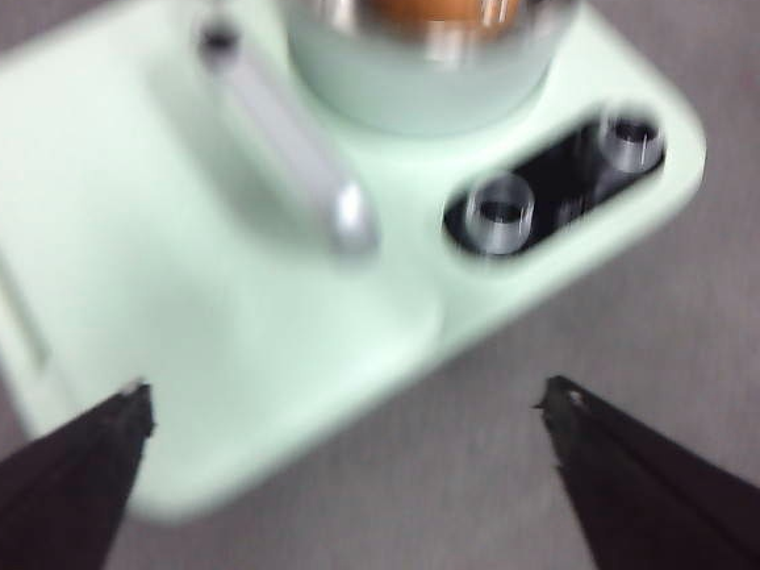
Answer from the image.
Query: Suppose the mint-green griddle is pushed on its left side, camera view. Does it slide toward the silver handle?
Result: Yes
Query: To look directly at the mint-green griddle, should a person facing the camera head-on turn right or left?
Result: Right
